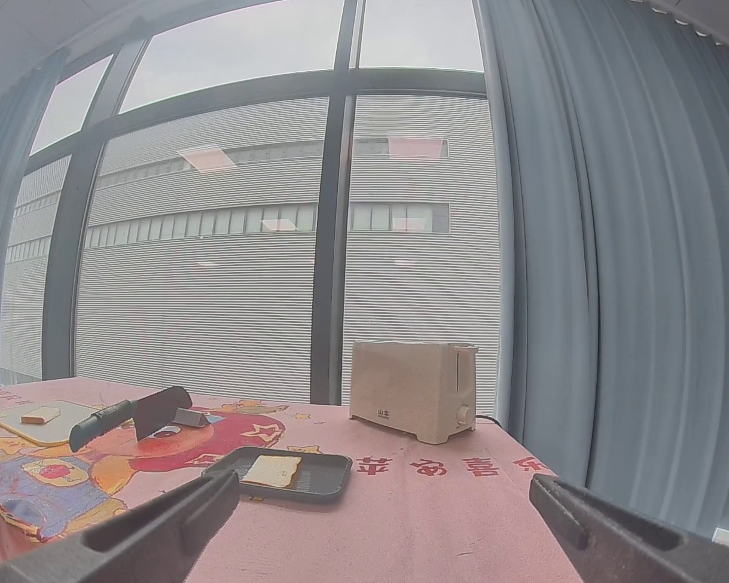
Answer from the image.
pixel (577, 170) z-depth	32 in.
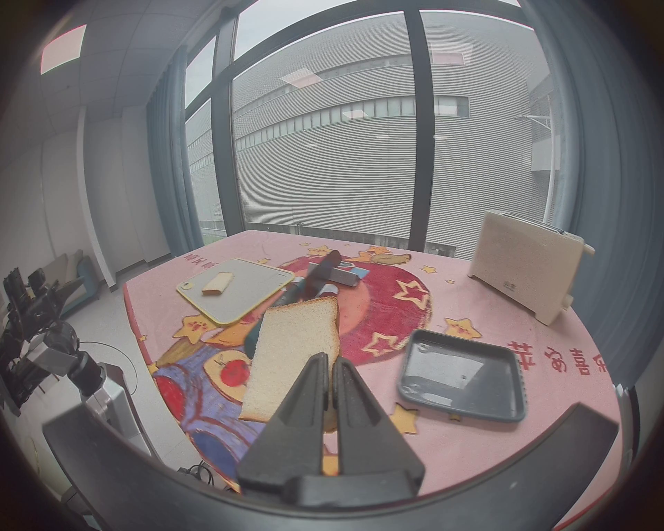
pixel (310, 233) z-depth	48 in.
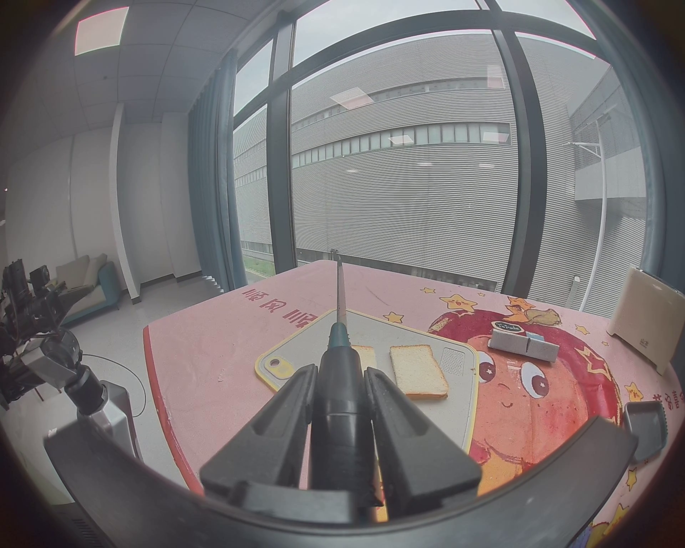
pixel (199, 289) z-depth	92 in.
